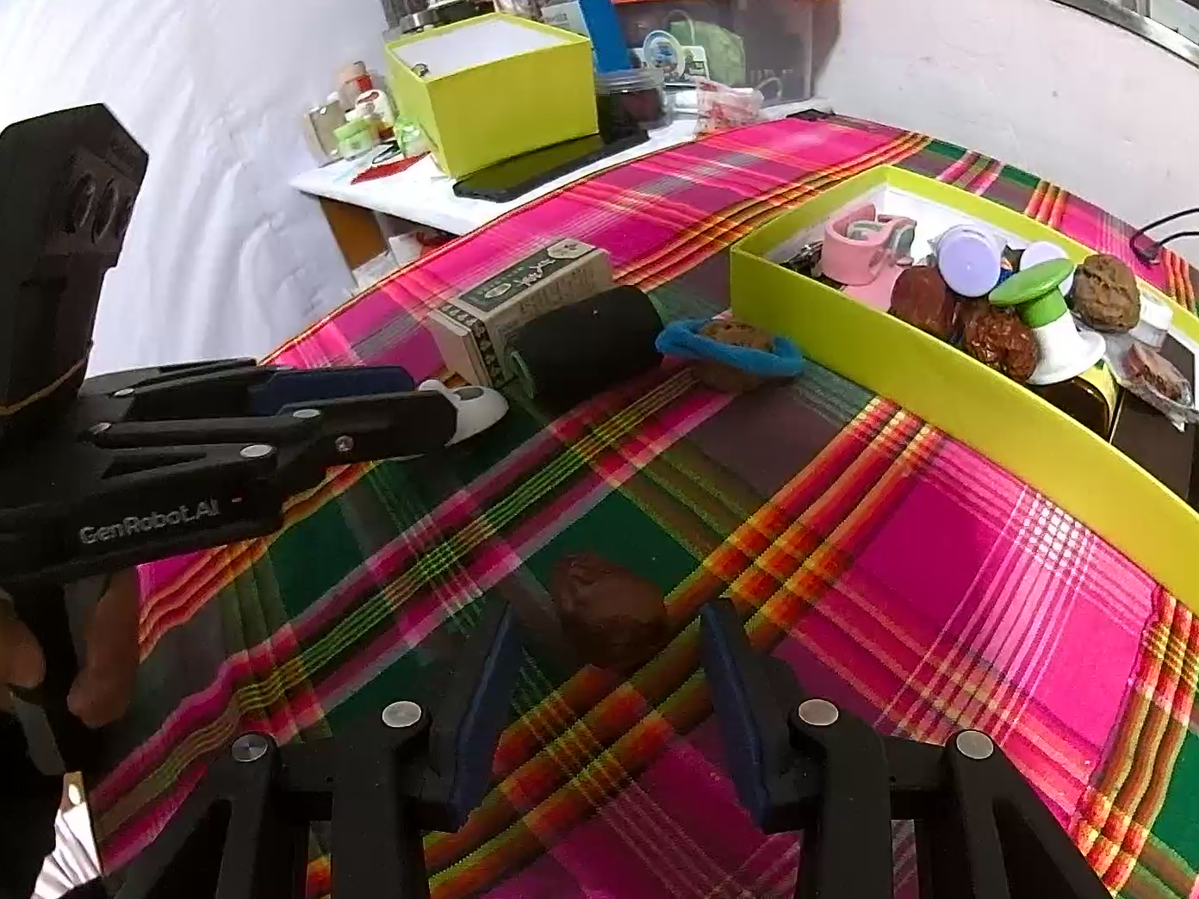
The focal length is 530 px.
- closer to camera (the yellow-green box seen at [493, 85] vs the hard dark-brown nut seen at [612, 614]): hard dark-brown nut
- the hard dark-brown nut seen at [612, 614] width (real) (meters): 0.026
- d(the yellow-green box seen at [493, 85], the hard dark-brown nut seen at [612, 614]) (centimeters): 41.7
